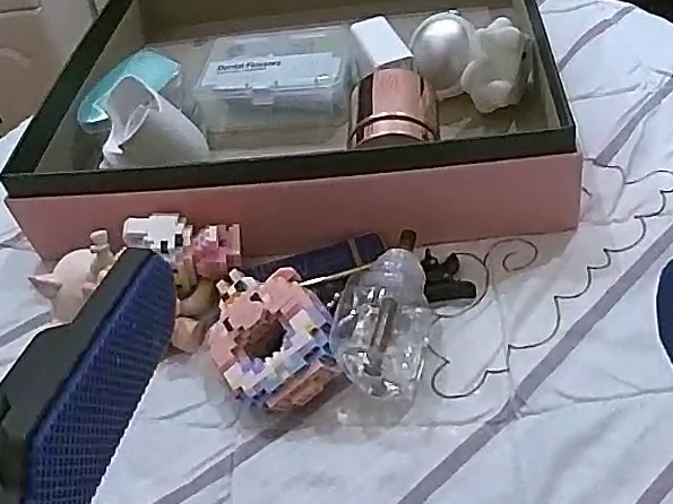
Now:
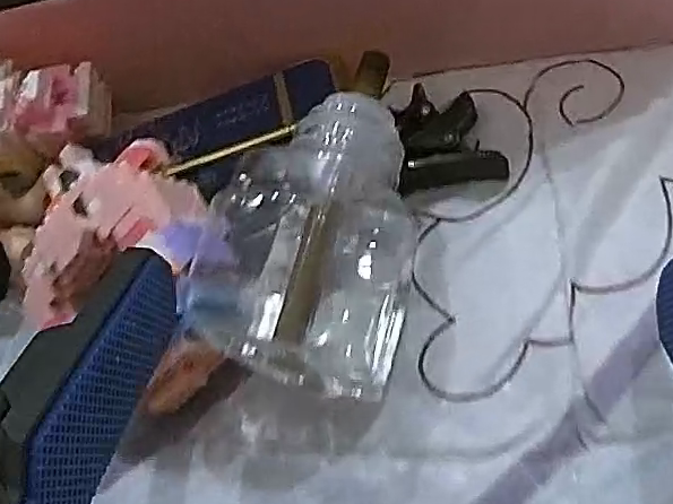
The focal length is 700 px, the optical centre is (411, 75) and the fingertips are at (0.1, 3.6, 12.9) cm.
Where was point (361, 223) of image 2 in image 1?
[404, 314]
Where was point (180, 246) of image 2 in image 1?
[318, 317]
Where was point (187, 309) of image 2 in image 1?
[319, 345]
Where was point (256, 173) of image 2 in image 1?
[358, 285]
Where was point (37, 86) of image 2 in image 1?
[214, 235]
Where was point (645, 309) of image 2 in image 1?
[545, 355]
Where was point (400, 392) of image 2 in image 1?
[422, 396]
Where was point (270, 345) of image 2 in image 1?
[361, 368]
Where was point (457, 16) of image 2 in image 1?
[450, 215]
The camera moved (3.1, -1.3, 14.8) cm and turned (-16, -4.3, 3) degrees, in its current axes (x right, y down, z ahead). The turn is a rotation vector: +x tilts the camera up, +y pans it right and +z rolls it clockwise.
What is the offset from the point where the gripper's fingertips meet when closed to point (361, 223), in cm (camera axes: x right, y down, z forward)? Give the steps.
Same point in image 1: (404, 314)
Lens distortion: too large to triangulate
Depth: about 13.0 cm
Right of the camera = (x - centre x) * depth / focal length = (361 - 411) * 13.0 / 700 = -0.9 cm
Down from the camera = (y - centre y) * depth / focal length = (223 - 75) * 13.0 / 700 = 2.7 cm
Offset = (right, down, depth) - fingertips = (-0.9, 2.7, 13.0) - (0.1, 3.6, 12.9) = (-1.0, -0.9, 0.1) cm
Between the fingers? yes
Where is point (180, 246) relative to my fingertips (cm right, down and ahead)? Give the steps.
Same point in image 1: (318, 317)
Lens distortion: large, but it mostly cancels out here
With the camera's turn undone = (318, 317) rotated by (16, 4.3, -3) degrees = (382, 115)
Shift in x = 382 - 180 = 202 px
Pixels from centre = 382 - 411 = -29 px
Depth = (focal length * move right - pixels from centre * move ahead) / shift = (700 * 3.1 - (-29) * 14.8) / 202 = (2170 - (-429.2)) / 202 = 2599.2 / 202 = 12.9 cm
Right of the camera: about -4.5 cm
Down from the camera: about 3.4 cm
Offset = (right, down, depth) - fingertips = (-4.5, 3.4, 12.9) - (0.1, 3.6, 12.9) = (-4.6, -0.2, 0.0) cm
Between the fingers? maybe
